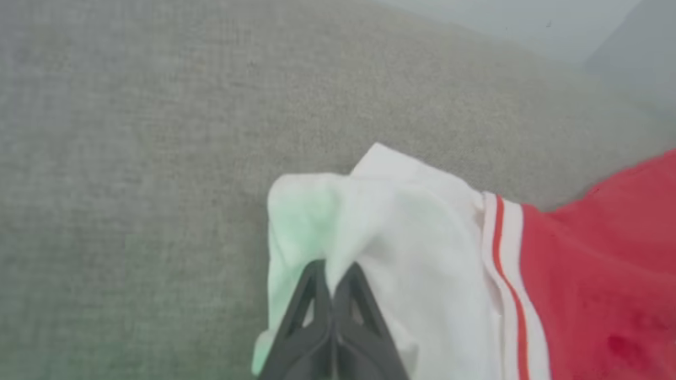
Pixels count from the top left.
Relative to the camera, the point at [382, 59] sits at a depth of nine inches.
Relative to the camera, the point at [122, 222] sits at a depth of five inches.
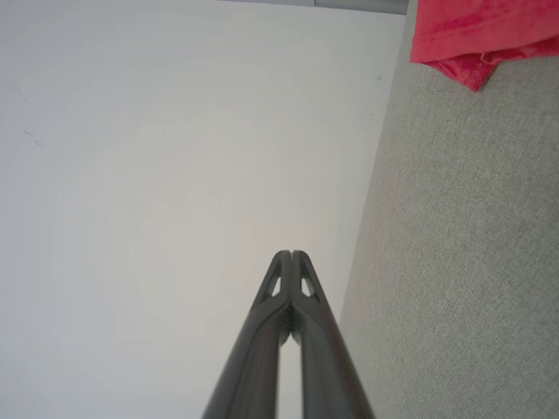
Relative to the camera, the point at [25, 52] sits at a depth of twenty-one inches.
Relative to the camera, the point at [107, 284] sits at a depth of twenty-eight inches.
